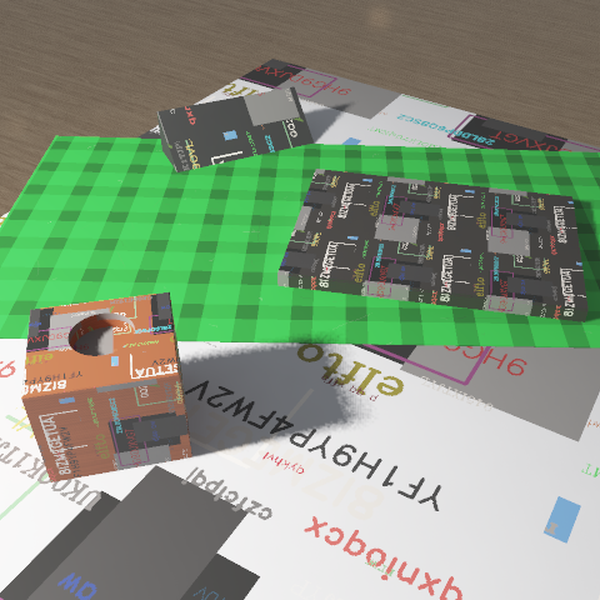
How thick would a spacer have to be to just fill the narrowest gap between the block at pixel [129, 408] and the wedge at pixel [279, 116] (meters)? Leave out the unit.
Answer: 0.24
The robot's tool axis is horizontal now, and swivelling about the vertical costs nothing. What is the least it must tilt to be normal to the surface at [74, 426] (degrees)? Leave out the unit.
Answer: 0
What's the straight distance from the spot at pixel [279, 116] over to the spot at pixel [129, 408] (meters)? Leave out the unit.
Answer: 0.38
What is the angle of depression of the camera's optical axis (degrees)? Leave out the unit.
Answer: 40
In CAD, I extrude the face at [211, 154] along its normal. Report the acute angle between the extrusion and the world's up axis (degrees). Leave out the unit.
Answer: 42
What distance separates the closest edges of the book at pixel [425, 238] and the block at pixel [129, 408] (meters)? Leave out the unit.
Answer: 0.10
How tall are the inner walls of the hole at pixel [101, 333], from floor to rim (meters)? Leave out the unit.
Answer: 0.01
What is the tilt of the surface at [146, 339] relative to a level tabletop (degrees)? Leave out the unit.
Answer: 0
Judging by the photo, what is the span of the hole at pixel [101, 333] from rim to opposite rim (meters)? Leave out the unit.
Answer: 0.03
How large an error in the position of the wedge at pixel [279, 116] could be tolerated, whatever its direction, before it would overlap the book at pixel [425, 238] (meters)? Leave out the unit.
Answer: 0.06
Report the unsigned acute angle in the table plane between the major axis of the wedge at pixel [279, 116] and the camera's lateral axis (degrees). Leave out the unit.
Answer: 25
